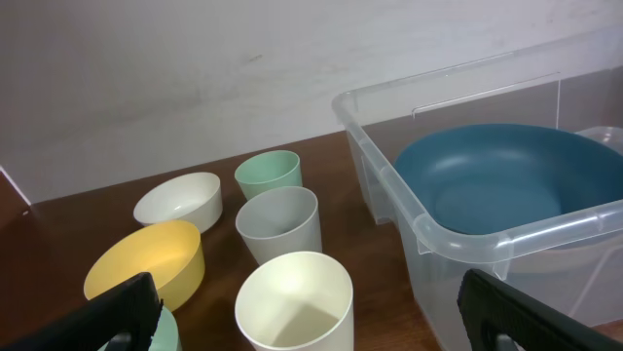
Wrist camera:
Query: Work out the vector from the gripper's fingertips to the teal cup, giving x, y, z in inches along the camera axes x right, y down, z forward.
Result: (-2.1, -1.6, 12.0)
